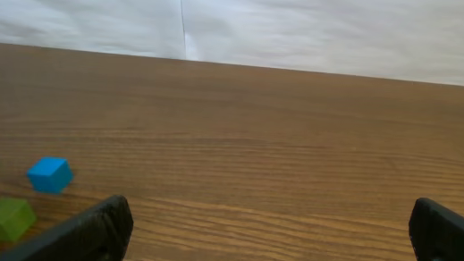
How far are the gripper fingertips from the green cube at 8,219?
Roughly 11 inches.

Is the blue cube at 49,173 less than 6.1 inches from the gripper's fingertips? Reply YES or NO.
NO

